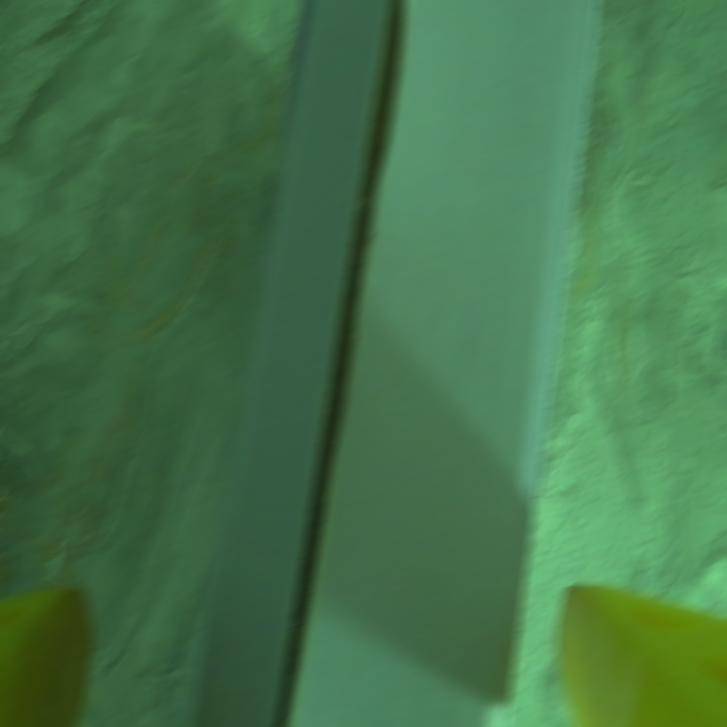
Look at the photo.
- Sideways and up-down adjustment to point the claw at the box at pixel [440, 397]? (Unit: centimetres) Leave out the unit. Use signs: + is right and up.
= [+1.5, +3.3]
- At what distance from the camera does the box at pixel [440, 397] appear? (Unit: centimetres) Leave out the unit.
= 8.5
